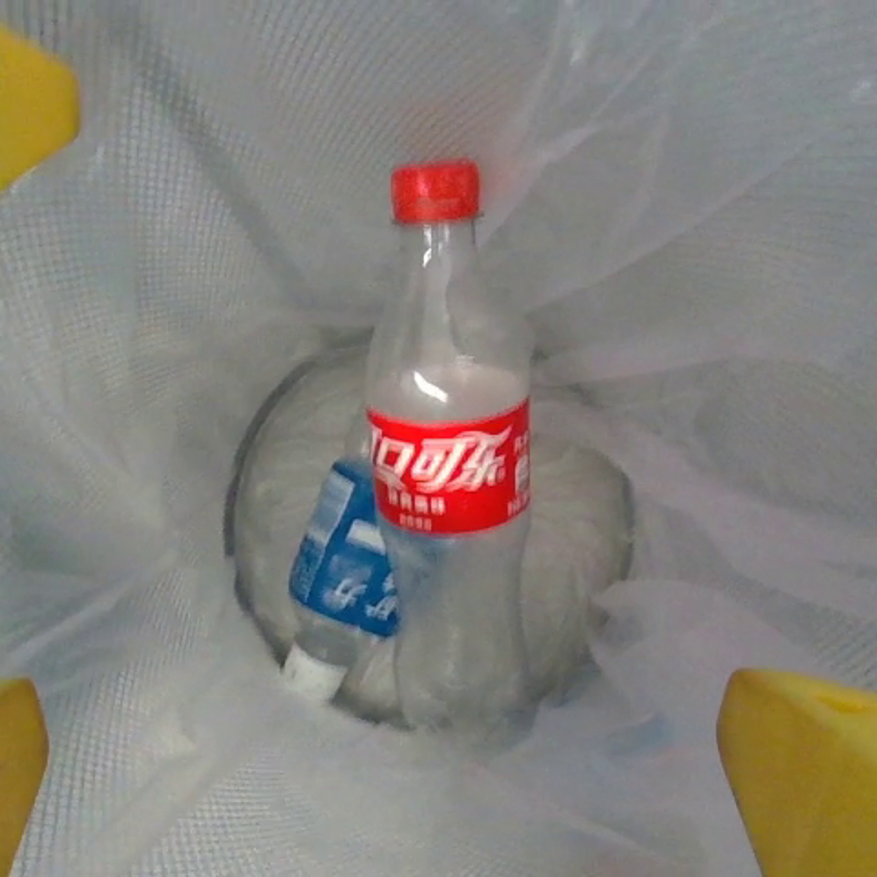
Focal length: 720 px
1. Is the blue-label bottle at 342,570 to the gripper's left or to its right?
A. right
B. left
B. left
2. Teleop check — nudging the hand 300 mm forward, would it still be short of the blue-label bottle at 342,570?
A. No
B. Yes
A. No
